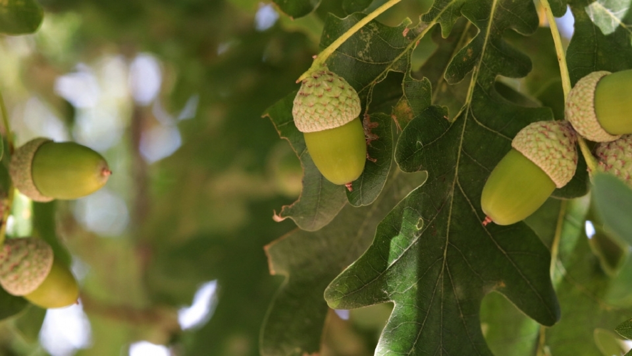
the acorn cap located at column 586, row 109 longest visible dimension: 1.6 cm
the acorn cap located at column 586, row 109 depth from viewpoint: 22.7 cm
